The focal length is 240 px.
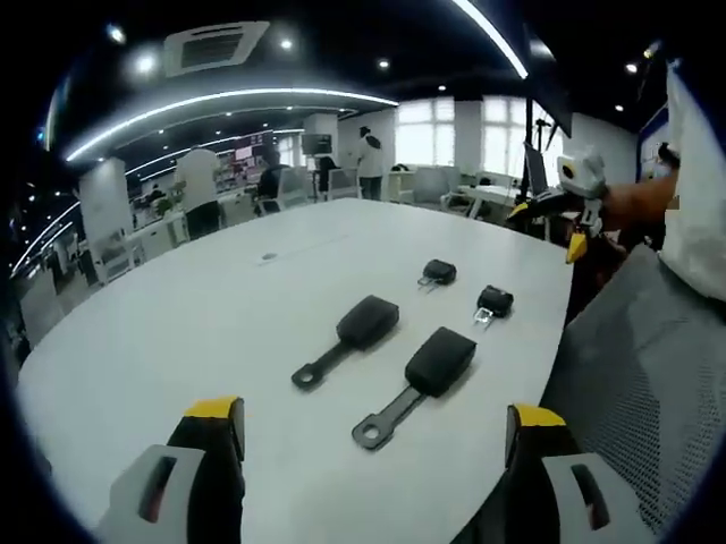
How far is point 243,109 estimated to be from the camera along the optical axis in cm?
349.4

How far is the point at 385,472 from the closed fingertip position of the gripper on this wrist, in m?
0.100

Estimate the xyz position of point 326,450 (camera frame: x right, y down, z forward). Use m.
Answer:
(-0.040, 0.140, 0.170)

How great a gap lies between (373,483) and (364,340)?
0.528 feet

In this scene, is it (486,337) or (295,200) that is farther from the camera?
(295,200)

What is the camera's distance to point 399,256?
1.686 feet

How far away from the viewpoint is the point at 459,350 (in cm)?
24.0

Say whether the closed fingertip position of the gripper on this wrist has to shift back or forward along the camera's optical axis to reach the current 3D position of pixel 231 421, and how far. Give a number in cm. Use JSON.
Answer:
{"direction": "back", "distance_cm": 4.6}

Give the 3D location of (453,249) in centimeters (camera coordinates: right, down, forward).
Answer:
(19.8, -9.3, 56.0)

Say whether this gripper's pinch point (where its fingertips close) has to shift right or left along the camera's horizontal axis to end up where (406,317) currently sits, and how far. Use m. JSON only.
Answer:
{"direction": "right", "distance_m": 0.045}

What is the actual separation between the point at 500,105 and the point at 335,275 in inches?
186.73

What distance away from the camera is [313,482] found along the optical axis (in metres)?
0.141

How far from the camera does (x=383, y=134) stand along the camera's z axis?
4.658 m

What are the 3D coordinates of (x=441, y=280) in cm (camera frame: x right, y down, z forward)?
(12.3, -1.3, 41.3)

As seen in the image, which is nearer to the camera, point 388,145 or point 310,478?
point 310,478

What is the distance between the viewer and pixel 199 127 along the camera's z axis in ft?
11.328

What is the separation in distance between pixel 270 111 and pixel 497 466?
6.209m

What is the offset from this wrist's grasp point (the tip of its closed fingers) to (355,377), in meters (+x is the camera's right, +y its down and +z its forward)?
(-0.021, 0.038, 0.130)

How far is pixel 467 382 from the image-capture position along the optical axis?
234 millimetres

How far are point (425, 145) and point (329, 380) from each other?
16.624 ft

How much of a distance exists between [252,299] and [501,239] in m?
0.686

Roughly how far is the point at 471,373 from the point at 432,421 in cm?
7.9

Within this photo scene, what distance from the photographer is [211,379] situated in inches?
8.69

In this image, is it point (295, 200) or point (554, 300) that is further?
point (295, 200)

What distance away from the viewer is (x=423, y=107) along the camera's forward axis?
385.7 cm

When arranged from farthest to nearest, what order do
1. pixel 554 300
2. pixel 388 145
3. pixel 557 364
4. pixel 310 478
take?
pixel 388 145
pixel 554 300
pixel 557 364
pixel 310 478

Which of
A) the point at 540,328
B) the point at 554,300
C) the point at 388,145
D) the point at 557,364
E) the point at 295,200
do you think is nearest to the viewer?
the point at 557,364
